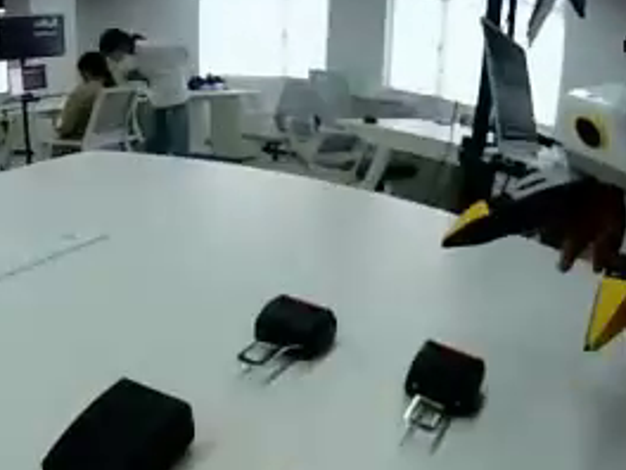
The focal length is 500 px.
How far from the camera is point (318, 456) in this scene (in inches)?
10.10

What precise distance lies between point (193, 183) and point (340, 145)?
2036 millimetres

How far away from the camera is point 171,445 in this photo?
22.9 centimetres

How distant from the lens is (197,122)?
14.046ft

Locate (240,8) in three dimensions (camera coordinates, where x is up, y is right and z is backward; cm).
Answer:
(238.0, -60.5, -480.7)

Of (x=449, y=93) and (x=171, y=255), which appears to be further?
(x=449, y=93)

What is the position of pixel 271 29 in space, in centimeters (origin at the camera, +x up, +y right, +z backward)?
(207.0, -30.9, -473.0)

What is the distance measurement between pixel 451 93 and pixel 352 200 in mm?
3752

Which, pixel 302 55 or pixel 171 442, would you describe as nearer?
pixel 171 442

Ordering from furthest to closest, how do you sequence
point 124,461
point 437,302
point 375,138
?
point 375,138
point 437,302
point 124,461

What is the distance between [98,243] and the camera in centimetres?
52.9

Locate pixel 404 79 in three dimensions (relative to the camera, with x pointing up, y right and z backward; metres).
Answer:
(1.412, 0.842, -4.323)

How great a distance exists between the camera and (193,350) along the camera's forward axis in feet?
1.127

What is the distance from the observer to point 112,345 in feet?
1.106

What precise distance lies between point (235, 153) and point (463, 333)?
13.419 feet

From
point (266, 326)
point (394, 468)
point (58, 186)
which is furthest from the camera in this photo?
point (58, 186)

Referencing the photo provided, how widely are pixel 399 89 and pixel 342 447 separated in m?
4.413

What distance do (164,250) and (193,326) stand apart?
0.170 meters

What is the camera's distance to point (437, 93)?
4.214m

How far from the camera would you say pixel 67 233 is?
1.831 ft

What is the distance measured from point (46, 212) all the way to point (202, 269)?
0.325 m

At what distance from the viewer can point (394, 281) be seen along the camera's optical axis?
19.87 inches
